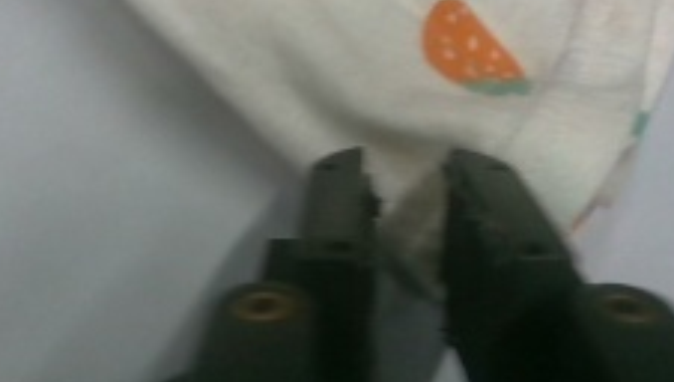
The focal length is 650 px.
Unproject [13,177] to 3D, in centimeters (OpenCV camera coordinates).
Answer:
(-5.5, -0.2, 11.1)

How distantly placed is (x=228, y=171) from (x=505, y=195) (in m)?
0.051

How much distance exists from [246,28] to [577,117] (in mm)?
58

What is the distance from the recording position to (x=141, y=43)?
12.1 cm

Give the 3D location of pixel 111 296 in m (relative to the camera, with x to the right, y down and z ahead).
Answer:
(-0.036, 0.017, 0.105)

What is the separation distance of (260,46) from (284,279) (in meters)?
0.044

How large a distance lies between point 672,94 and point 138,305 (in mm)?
118

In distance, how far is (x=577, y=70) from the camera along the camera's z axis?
0.122 meters

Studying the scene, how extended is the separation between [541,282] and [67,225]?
3.05 inches

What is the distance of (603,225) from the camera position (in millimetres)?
121

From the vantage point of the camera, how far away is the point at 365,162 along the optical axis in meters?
0.098

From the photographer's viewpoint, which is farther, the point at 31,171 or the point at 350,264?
the point at 31,171

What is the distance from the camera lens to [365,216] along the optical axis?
0.087 m

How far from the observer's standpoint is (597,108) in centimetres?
11.4

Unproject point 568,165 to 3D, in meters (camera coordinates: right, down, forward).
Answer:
(0.037, -0.004, 0.104)

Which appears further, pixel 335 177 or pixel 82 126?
pixel 82 126

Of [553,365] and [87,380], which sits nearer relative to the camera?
[553,365]

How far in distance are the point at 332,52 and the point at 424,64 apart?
1.7 cm

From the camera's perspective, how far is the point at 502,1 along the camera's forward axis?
13.3 cm

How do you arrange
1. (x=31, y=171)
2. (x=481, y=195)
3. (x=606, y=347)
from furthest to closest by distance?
(x=31, y=171) → (x=481, y=195) → (x=606, y=347)

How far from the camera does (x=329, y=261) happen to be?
0.076 metres

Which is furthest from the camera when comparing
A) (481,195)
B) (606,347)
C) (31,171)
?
(31,171)

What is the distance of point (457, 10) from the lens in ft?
0.398
